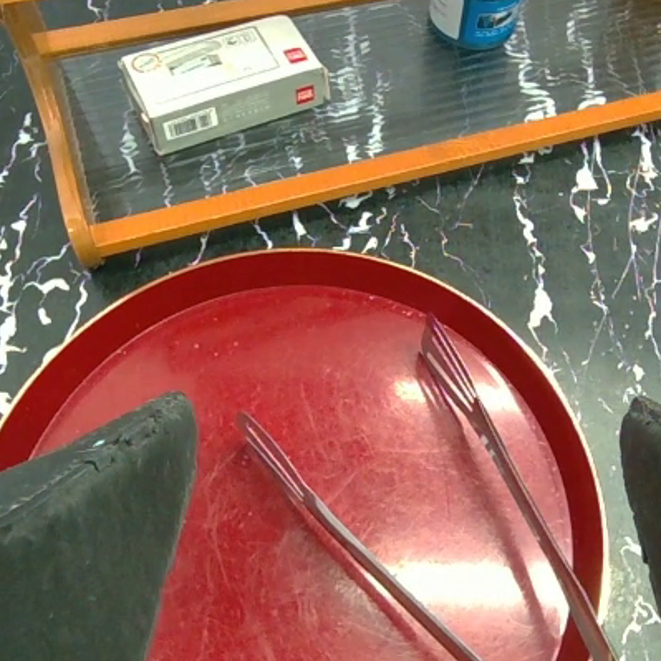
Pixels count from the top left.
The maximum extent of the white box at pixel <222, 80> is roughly 11.3 centimetres.
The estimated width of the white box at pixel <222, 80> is 6.2 centimetres.
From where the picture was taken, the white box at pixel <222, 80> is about 43.0 centimetres away.
